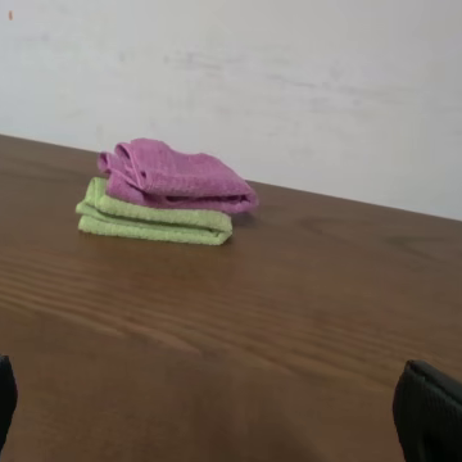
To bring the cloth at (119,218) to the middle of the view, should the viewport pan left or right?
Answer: left
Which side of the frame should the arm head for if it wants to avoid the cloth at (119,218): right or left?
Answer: right
